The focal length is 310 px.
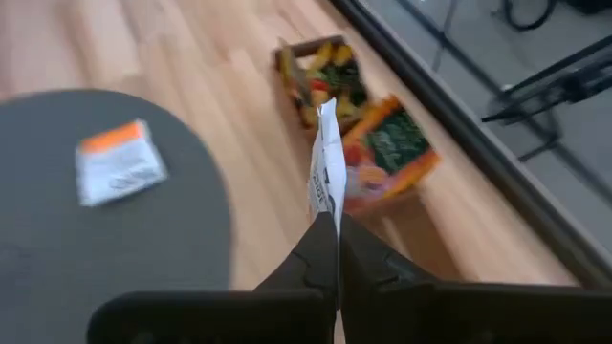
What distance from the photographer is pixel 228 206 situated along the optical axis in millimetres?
273

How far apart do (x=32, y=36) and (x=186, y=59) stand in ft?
0.66

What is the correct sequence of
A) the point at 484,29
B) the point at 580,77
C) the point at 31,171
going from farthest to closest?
the point at 484,29, the point at 580,77, the point at 31,171

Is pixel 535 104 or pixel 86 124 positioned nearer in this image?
pixel 86 124

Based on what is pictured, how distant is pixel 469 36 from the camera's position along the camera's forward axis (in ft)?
5.15

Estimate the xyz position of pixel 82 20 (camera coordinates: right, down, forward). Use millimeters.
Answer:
(-282, -196, 391)

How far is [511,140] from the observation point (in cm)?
129.0

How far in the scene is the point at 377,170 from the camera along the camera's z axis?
242 mm

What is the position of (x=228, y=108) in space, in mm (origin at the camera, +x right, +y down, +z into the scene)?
(-79, -69, 327)

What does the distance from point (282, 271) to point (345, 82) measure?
229 millimetres

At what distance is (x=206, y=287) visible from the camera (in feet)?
0.79

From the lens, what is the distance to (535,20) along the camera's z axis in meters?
1.58

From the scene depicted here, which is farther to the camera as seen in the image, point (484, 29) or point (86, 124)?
point (484, 29)

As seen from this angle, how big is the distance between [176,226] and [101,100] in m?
0.18

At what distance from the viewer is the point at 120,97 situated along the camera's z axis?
1.084 feet

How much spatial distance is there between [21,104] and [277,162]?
28.4cm

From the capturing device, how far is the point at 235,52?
366 millimetres

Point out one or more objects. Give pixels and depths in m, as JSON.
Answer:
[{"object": "white tea sachet", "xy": [327, 177], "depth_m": 0.105}]
